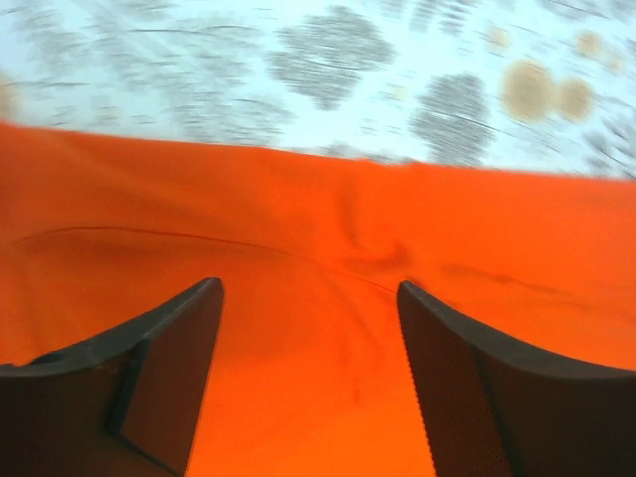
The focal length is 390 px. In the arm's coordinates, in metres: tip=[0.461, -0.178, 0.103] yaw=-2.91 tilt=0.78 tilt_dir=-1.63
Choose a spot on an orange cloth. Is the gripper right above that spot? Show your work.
Orange cloth: at (113, 223)
Going straight down, the gripper lands at: (269, 254)
Offset right in the image ≈ -0.084 m
Offset up in the image ≈ 0.020 m
Image right, in the arm's axes = (cos(yaw), sin(yaw)) = (cos(-2.91), sin(-2.91)) = (-0.973, -0.230)
Image up, in the arm's axes = (-sin(yaw), cos(yaw)) = (0.230, -0.973)
Move = offset right × image right + offset up × image up = -0.084 × (-0.973, -0.230) + 0.020 × (0.230, -0.973) = (0.086, 0.000) m
Goal = tip + move = (0.461, -0.178) + (0.086, 0.000) = (0.547, -0.178) m
Distance to move = √(0.086² + 0.000²) = 0.086 m
Lined up (within 0.02 m)? 0.086 ≥ 0.02, so no
